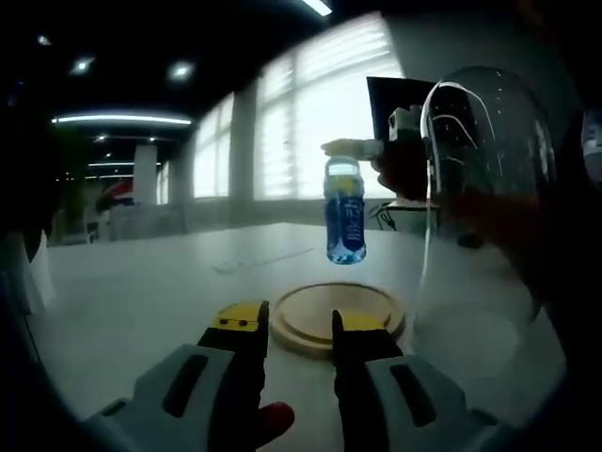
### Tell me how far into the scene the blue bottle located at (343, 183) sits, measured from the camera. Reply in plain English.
It's about 31.5cm away.

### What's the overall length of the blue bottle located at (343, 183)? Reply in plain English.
Somewhere around 18.1cm.

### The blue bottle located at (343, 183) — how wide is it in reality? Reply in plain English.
I'd say 6.4cm.

